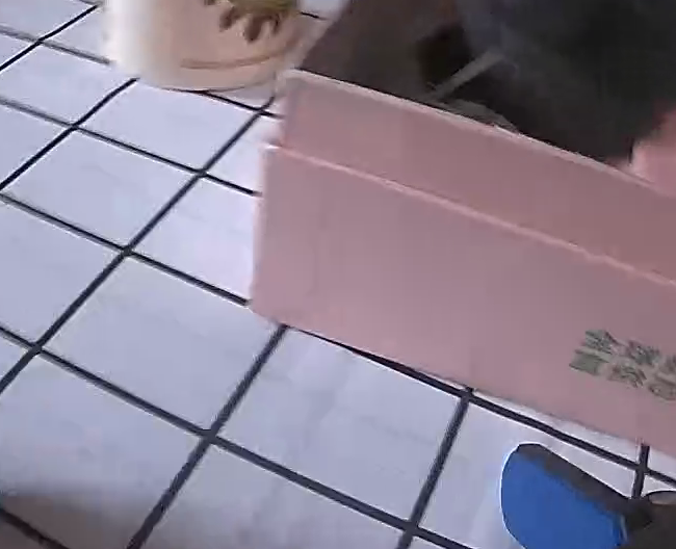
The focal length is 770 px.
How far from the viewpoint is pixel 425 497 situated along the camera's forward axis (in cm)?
15.6

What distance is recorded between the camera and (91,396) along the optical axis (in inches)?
6.45

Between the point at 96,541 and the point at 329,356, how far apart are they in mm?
69

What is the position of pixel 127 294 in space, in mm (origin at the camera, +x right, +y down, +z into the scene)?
(-52, 5, 188)

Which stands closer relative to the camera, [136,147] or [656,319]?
[656,319]

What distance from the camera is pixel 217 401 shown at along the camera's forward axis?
16.8cm

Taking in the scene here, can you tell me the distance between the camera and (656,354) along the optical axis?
15.4 centimetres

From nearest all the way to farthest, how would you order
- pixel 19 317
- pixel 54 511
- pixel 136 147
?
pixel 54 511 < pixel 19 317 < pixel 136 147

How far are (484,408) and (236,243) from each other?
0.079m

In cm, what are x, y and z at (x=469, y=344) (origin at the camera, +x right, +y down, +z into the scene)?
(3.0, 1.6, 17.2)

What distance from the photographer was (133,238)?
0.203 m

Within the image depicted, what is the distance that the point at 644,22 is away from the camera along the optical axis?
6.07 inches

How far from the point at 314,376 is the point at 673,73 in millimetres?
107

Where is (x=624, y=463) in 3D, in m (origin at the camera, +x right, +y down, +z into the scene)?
(0.067, 0.043, 0.168)

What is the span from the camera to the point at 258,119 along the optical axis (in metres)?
0.252

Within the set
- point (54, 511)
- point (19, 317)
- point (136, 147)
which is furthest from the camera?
point (136, 147)

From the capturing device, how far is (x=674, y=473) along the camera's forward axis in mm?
168

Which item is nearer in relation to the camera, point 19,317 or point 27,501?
point 27,501

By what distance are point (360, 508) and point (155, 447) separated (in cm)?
4.5

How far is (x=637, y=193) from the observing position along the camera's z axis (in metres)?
0.134

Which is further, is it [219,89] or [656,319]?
[219,89]

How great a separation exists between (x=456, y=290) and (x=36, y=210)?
0.118m

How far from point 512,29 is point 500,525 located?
103 millimetres
